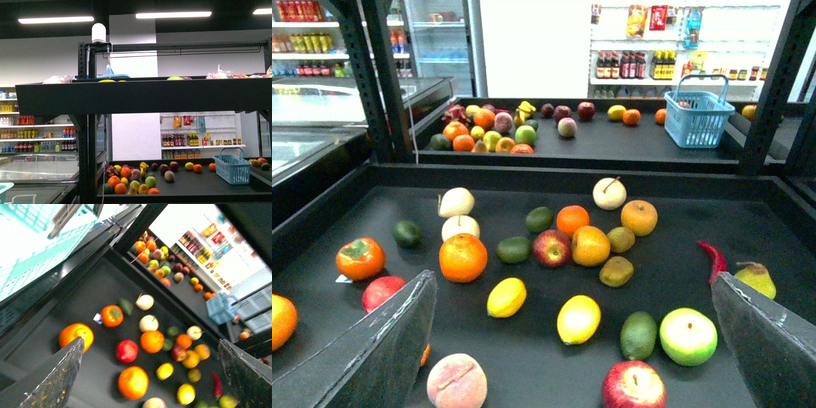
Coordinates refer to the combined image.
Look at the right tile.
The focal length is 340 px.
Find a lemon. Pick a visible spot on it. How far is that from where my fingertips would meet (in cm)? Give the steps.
Where the fingertips would meet: pixel (570, 284), depth ≈ 10.0 cm
Lemon: pixel (579, 319), depth ≈ 53.9 cm
Ahead = object depth - fingertip depth = 53.9 - 10.0 = 43.9 cm
Right of the fingertips ≈ 4.8 cm
Down from the fingertips ≈ 15.5 cm
Straight-line distance = √(ahead² + right² + down²) = √(43.9² + 4.8² + 15.5²) = 46.8 cm
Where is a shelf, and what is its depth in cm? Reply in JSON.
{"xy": [570, 174], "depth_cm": 97.5}
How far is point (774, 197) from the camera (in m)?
0.901
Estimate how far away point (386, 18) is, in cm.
89.7
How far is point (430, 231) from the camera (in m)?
0.826
